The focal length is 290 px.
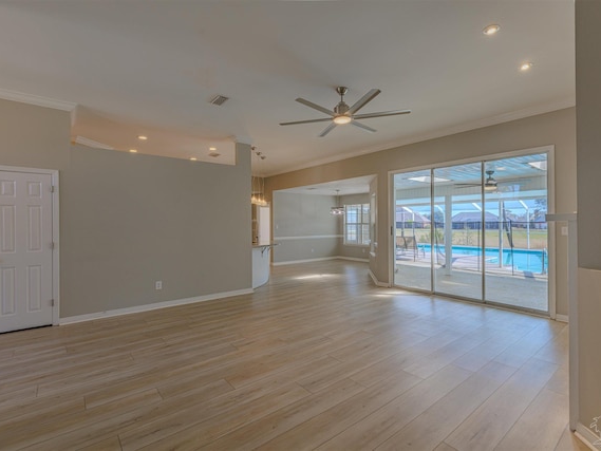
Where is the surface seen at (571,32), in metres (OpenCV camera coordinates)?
(2.50, -1.78, 2.53)

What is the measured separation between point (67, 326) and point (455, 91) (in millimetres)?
6306

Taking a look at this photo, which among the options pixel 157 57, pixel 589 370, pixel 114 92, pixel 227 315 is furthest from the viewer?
pixel 227 315

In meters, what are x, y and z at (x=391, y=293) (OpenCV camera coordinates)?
(1.89, 1.40, 5.83)

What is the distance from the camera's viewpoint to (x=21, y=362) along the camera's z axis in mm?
3113

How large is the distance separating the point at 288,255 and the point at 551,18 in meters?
9.19

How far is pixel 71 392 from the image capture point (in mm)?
2532

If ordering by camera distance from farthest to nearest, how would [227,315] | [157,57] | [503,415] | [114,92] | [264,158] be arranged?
[264,158] > [227,315] > [114,92] > [157,57] > [503,415]

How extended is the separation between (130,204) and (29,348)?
2.30 metres

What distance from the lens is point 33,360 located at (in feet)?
10.4

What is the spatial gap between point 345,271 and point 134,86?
681cm

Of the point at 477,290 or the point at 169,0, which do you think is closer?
the point at 169,0

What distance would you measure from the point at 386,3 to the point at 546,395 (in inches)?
136

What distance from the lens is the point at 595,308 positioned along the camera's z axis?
1693mm

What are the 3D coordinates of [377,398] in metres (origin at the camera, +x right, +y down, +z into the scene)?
(0.63, 1.40, 2.29)

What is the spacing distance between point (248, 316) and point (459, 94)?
176 inches

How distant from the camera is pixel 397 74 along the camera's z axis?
3320mm

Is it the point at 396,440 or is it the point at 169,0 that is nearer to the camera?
the point at 396,440

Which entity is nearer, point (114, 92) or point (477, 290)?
point (114, 92)

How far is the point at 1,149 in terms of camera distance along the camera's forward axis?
3.91 m

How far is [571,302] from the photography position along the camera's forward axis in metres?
1.89

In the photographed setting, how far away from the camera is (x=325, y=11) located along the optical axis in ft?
7.66

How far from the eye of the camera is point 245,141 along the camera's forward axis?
5977 mm
